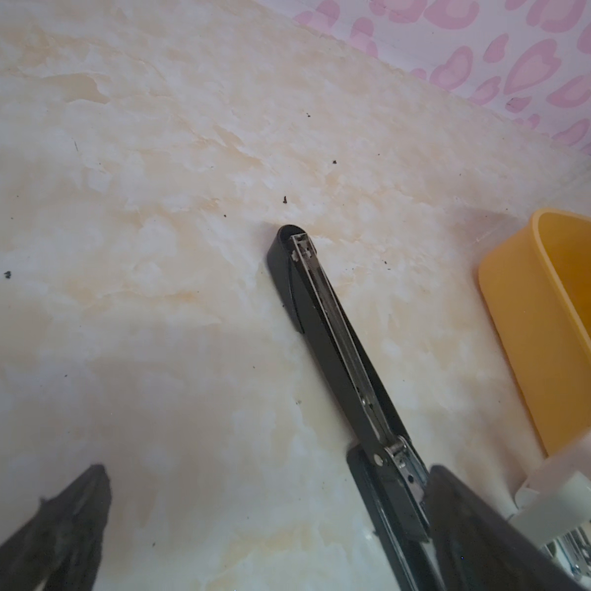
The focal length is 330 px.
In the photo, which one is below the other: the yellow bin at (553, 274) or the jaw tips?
The jaw tips.
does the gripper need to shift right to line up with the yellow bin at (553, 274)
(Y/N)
Y.
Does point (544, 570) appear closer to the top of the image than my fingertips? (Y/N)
N.
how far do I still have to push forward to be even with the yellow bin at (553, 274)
16.8 centimetres.
